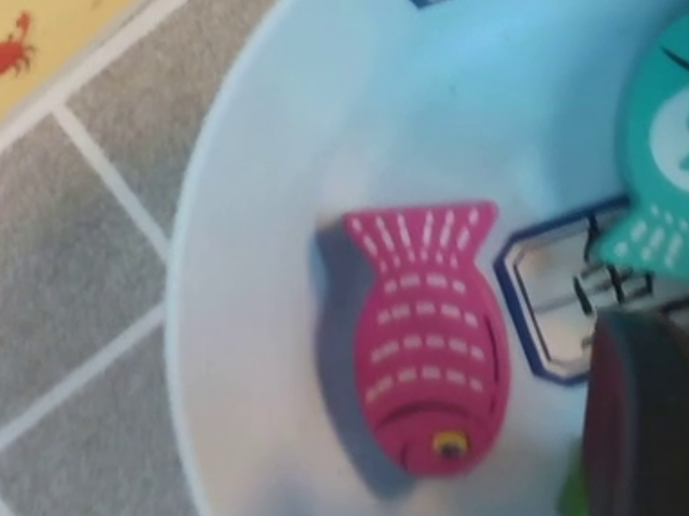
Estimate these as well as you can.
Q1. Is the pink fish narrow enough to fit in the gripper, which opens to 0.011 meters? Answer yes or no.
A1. no

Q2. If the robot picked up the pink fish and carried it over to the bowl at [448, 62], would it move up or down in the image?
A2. up

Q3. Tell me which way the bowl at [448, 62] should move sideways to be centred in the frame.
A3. left

